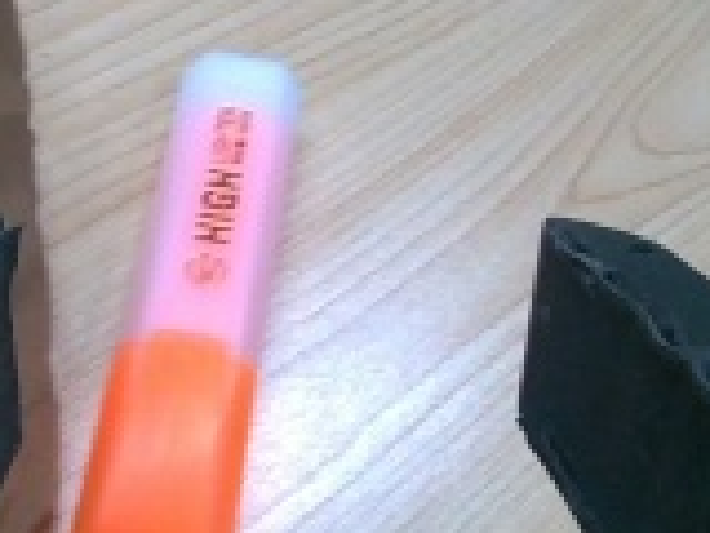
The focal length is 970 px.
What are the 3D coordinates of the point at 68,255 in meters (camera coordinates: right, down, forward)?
(-0.056, -0.002, 0.181)

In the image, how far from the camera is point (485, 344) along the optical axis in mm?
187

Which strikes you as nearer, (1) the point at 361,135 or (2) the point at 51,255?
(2) the point at 51,255

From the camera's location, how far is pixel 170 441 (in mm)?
144

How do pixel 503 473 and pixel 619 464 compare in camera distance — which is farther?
pixel 503 473

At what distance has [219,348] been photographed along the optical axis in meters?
0.157

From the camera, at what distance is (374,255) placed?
19.7 centimetres

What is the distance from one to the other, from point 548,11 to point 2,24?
142 millimetres

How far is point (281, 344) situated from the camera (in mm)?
177

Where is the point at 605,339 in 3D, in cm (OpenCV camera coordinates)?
(2.3, 0.7, 9.4)

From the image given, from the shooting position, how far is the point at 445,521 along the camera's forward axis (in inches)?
6.32

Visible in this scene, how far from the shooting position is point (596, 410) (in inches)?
3.76

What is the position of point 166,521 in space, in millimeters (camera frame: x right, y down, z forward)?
(-27, 37, 136)

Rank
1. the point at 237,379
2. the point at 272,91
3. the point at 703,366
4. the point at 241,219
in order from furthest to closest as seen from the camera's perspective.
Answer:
the point at 272,91
the point at 241,219
the point at 237,379
the point at 703,366

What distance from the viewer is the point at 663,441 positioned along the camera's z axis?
8.5 cm

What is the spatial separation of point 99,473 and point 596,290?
81 mm

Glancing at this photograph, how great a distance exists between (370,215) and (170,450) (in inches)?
3.07

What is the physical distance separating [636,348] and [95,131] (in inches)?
5.74

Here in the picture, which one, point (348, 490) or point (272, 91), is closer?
point (348, 490)

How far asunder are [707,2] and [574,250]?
0.687 feet

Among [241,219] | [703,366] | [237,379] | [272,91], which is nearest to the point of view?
[703,366]

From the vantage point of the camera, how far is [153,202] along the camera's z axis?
0.182 m

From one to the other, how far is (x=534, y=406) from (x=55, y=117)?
0.451 feet
